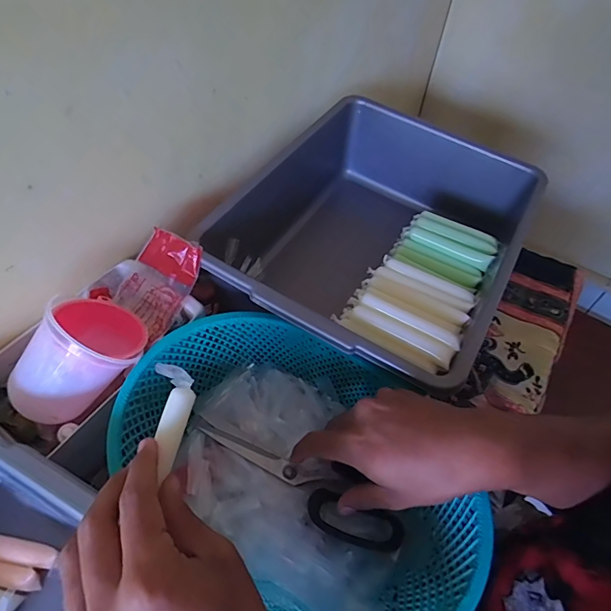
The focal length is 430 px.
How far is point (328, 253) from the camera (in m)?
0.478
